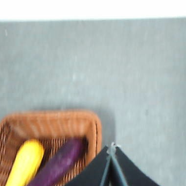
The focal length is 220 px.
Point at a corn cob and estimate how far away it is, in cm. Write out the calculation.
Pixel: (24, 164)
Edge pixels: (13, 163), (36, 172)
Size in pixels = √((36 - 13)² + (172 - 163)²) = 25 px
Real size ≈ 4.5 cm
Distance from the camera = focal length × real size / size in pixels = 220 × 4.5 / 25 = 39.6 cm
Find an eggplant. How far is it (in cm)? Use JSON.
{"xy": [57, 164], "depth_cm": 37.4}
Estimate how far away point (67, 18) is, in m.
0.59
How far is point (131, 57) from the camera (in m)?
0.53
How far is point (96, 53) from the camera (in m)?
0.54
